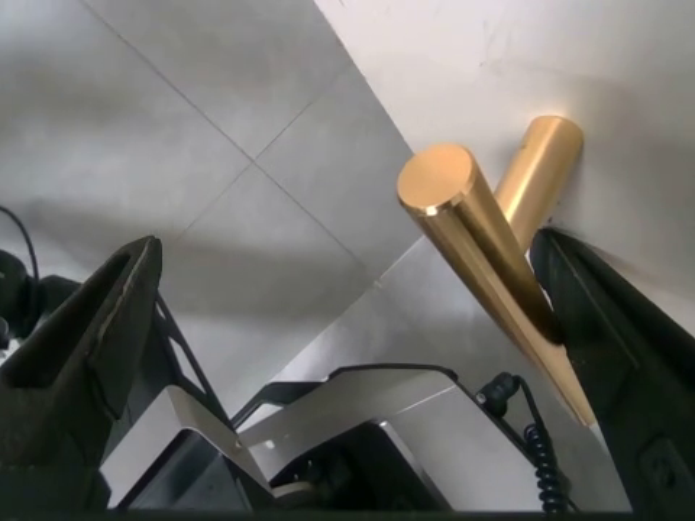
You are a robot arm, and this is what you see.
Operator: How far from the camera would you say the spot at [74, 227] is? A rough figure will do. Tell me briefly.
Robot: Depth: 61 cm.
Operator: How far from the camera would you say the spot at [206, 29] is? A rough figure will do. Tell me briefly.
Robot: 53 cm from the camera.
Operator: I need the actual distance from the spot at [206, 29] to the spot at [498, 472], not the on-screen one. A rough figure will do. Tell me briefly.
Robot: It's about 57 cm.
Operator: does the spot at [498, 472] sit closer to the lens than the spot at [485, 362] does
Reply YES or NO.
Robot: YES
